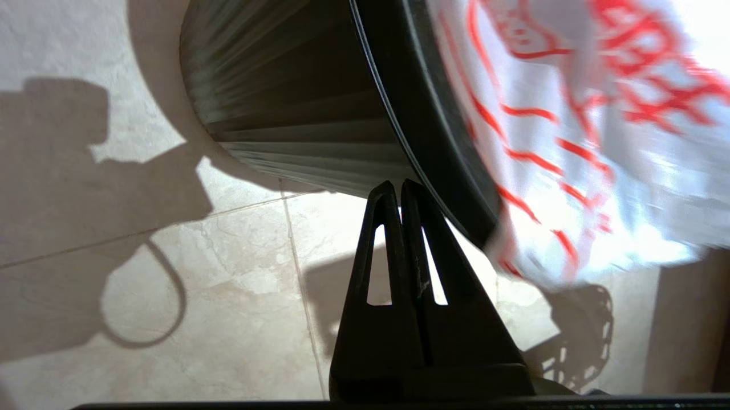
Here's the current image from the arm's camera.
Where along the depth axis is the spot at pixel (x=72, y=238), counting from the camera? I need it in cm. Round it. Tell me briefly.
Close to 36 cm.

Estimate the camera's range to the spot at pixel (x=117, y=98). I need it in cm. Round it. Tell me briefly.
Close to 36 cm.

State how much farther from the camera the spot at pixel (x=301, y=204) is than the spot at pixel (x=88, y=141). I need it in cm. Round it. Tell me briefly.
by 10 cm

Estimate the distance from the camera to the spot at pixel (x=649, y=381). I need it in cm. Round it. Tell me briefly.
84 cm, roughly.

distance camera the spot at pixel (x=108, y=309)
I need it in cm. Round it. Tell me briefly.
Maybe 38 cm.

